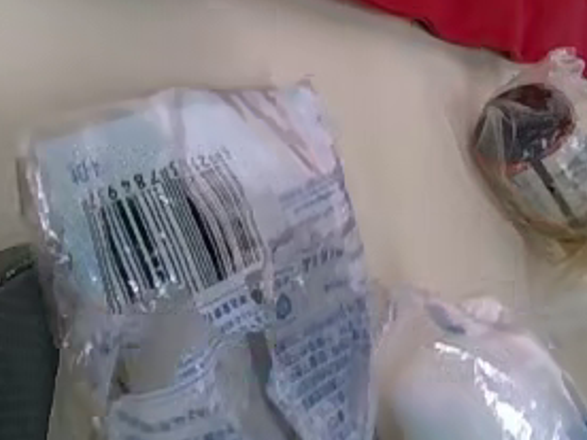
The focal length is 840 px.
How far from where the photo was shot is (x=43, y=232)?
0.290 ft

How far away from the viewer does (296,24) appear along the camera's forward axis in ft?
0.542

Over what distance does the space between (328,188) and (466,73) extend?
13.2 cm

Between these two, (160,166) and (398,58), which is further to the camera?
(398,58)

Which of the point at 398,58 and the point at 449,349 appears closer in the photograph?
the point at 449,349

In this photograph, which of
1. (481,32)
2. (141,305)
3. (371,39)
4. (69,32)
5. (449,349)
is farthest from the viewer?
(481,32)

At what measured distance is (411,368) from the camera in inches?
5.60

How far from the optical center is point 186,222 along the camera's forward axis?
0.096 metres

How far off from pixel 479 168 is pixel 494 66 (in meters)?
0.045

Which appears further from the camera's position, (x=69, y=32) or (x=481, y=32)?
(x=481, y=32)

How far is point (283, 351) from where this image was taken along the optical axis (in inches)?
4.15

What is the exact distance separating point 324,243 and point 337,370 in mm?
17

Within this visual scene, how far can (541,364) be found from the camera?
147 mm

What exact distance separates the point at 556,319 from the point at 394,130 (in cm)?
8.5

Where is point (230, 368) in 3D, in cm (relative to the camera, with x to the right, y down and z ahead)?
(-0.7, 1.7, 9.8)

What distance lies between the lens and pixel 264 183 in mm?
106

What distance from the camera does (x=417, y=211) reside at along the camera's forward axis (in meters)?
0.190

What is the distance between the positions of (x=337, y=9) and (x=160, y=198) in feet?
0.327

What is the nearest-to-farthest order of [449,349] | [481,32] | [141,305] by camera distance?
[141,305] < [449,349] < [481,32]

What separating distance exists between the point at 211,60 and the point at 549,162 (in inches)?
4.38

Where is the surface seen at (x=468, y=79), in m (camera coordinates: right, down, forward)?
(0.049, -0.039, 0.233)

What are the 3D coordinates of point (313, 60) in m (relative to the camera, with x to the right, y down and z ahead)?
(0.004, -0.032, 0.168)

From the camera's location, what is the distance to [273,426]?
4.05 inches
